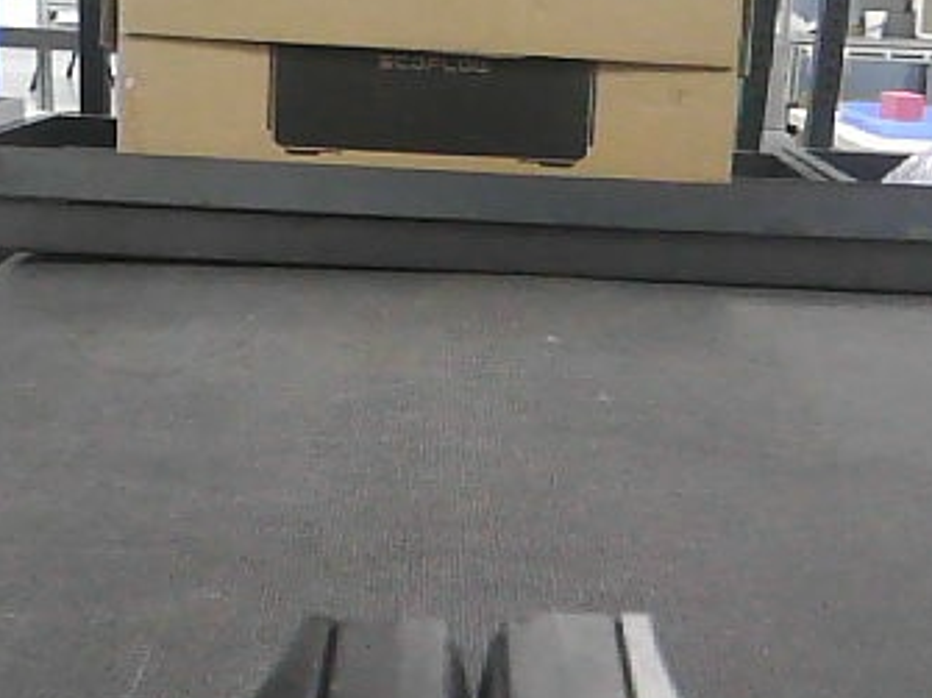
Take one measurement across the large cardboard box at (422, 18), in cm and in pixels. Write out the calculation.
Actual span ≈ 44.6 cm
Edge pixels: (119, 3), (742, 34)
Span in pixels = sqrt((742 - 119)^2 + (34 - 3)^2) = 624 px
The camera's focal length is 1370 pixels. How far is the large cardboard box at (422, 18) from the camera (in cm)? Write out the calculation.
Distance from the camera = focal length * actual span / span in pixels = 1370 * 44.6 / 624 = 97.9 cm
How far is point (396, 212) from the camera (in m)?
0.982
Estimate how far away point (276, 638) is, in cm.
47.6
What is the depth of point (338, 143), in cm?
99.6
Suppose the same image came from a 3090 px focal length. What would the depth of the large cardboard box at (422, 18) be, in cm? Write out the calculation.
Distance from the camera = focal length * actual span / span in pixels = 3090 * 44.6 / 624 = 220.9 cm
